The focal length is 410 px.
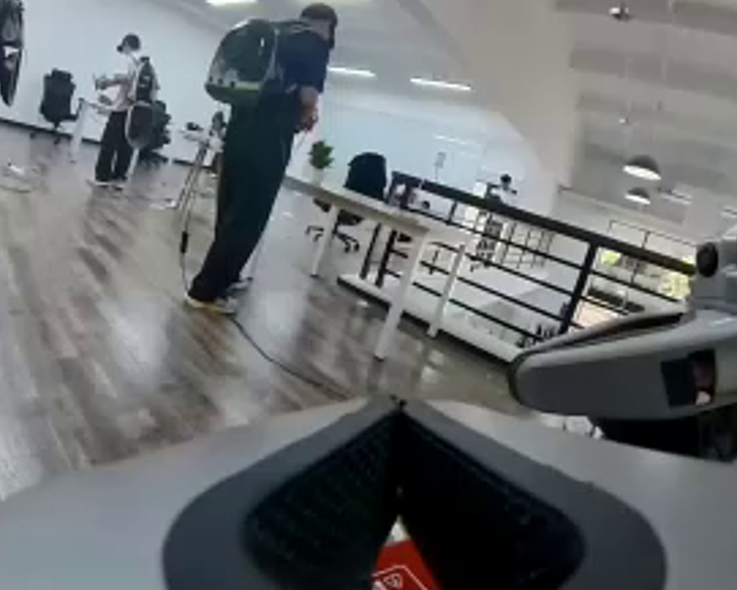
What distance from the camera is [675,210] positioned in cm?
490.9

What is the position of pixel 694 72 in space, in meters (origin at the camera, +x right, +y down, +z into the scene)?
(4.458, -2.840, 4.031)

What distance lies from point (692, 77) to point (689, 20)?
117.3 cm

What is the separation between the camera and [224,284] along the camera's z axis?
2175mm

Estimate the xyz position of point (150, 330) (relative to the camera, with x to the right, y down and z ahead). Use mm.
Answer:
(-968, 184, 1773)

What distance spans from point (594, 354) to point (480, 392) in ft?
7.368

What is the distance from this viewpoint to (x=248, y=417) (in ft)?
4.862

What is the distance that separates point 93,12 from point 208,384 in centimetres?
638.6

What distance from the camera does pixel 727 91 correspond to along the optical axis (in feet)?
12.733

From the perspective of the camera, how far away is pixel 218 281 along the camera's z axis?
215.8 centimetres

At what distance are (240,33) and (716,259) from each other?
1899 millimetres

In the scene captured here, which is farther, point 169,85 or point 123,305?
point 169,85

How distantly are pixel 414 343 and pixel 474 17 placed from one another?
9.136 ft

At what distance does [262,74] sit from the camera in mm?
1545

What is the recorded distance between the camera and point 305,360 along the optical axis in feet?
6.702

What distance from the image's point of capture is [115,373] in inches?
55.13

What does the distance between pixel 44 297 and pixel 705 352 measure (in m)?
2.153

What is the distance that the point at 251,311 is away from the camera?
2.387 metres

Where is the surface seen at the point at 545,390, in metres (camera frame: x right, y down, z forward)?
(0.072, 0.041, 0.164)
